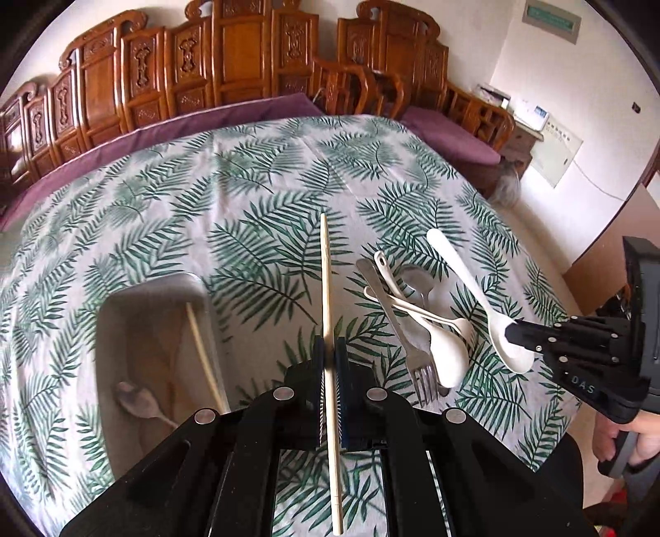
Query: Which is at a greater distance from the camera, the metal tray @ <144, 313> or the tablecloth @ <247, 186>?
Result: The tablecloth.
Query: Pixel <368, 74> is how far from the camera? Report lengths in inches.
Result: 22.0 in.
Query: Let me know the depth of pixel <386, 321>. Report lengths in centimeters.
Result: 26.2 cm.
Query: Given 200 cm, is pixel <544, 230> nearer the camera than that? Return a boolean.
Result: True
